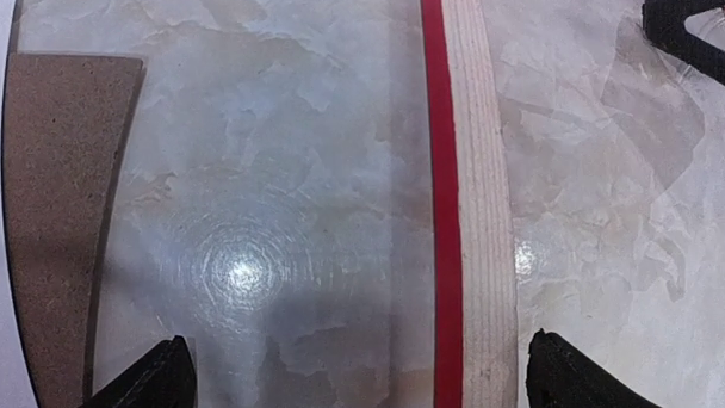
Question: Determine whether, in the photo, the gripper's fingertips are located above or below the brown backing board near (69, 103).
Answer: Below.

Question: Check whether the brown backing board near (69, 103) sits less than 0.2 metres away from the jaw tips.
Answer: Yes.

